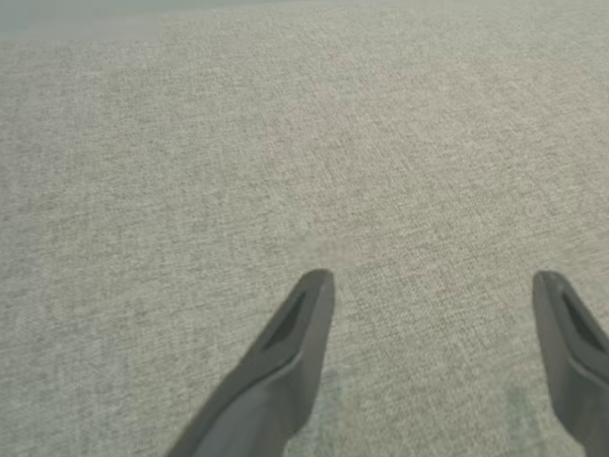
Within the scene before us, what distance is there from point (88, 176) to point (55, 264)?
39 millimetres

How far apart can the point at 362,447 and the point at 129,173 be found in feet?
0.394

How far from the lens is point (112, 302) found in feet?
0.463

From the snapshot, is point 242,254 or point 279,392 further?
point 242,254

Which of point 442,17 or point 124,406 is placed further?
point 442,17

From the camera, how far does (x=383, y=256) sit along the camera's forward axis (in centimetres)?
14.5

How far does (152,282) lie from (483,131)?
0.423ft

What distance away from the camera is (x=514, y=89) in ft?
0.694

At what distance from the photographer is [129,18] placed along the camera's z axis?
0.278 m

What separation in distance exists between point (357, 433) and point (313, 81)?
0.513 ft

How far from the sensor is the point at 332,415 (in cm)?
11.2

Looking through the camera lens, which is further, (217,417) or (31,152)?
(31,152)

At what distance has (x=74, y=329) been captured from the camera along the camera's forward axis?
135 millimetres

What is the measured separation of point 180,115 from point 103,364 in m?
0.108

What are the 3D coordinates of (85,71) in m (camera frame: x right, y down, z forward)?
(-0.090, -0.066, 0.237)

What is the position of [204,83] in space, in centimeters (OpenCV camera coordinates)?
(-4.0, -6.0, 22.4)

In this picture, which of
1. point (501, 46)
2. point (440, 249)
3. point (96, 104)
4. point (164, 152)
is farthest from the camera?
point (501, 46)

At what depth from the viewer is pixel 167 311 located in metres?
0.137

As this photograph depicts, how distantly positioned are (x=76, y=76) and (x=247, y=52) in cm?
7.1

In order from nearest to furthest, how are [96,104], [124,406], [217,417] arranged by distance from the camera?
[217,417] < [124,406] < [96,104]

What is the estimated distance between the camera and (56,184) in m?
0.178

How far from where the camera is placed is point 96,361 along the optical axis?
5.05 inches

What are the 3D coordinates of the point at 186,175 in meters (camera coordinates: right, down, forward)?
(-0.037, -0.017, 0.178)
